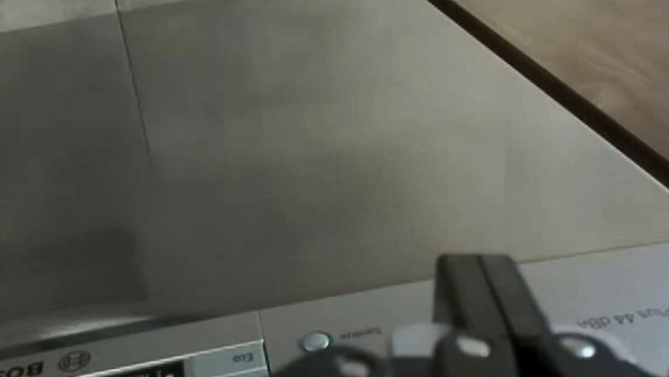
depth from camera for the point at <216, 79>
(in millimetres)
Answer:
691 millimetres
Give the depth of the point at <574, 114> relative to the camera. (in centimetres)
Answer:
54.7 centimetres
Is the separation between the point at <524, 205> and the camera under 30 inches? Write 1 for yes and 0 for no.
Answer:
1
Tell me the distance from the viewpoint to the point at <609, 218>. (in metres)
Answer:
0.395 metres
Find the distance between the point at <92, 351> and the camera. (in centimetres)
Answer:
31.7 centimetres
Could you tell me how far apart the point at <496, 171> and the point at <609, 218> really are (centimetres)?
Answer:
8.1 centimetres
